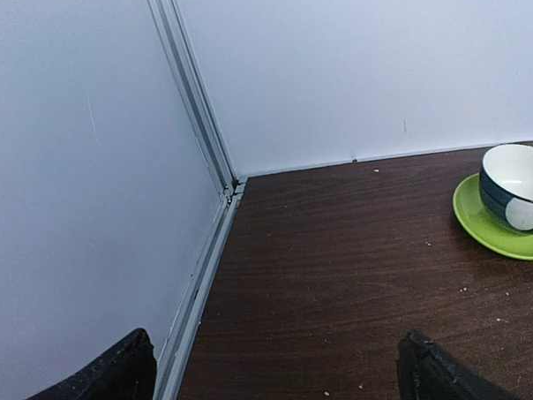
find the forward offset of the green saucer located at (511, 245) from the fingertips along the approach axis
roughly 129 millimeters
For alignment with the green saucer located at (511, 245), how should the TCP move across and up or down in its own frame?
right: 238 millimeters, down: 52 millimeters
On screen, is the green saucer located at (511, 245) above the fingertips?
yes
